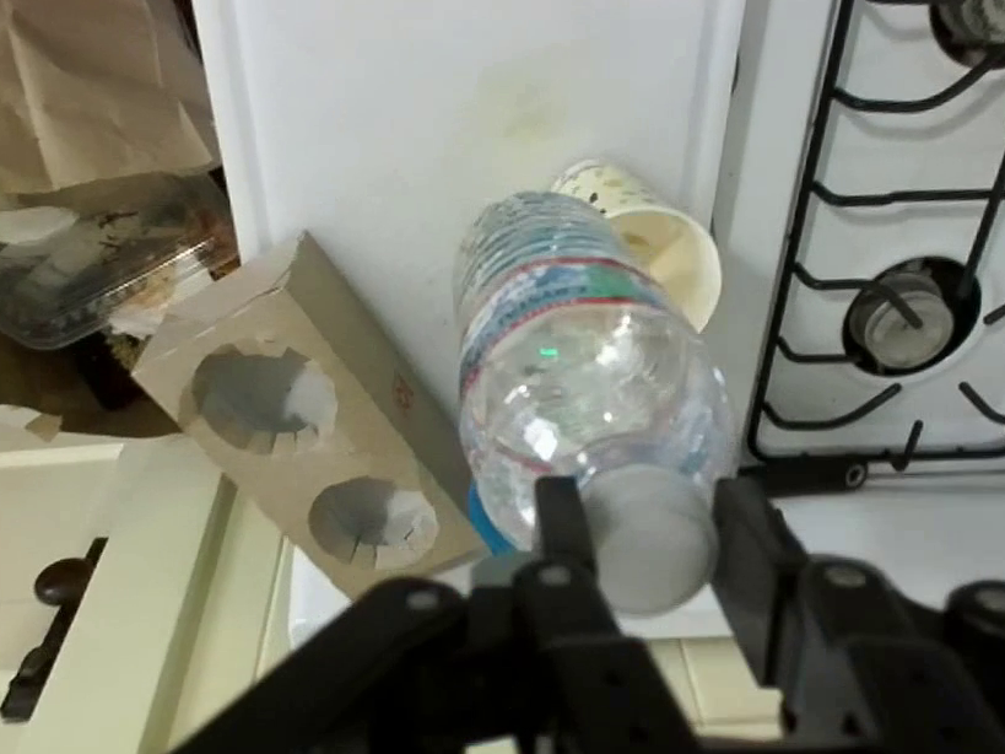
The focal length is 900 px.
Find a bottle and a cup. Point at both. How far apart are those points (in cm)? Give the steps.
Bottle: at (595, 400), depth ≈ 19.5 cm
Cup: at (671, 243), depth ≈ 46.1 cm
Gap across the image ≈ 11.9 cm
Depth gap = 46.1 - 19.5 = 26.6 cm
Straight-line distance = √(gap across the image² + depth gap²) = √(11.9² + 26.6²) = 29.1 cm
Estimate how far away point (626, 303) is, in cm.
21.0
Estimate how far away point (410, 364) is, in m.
0.589
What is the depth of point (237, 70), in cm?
47.8
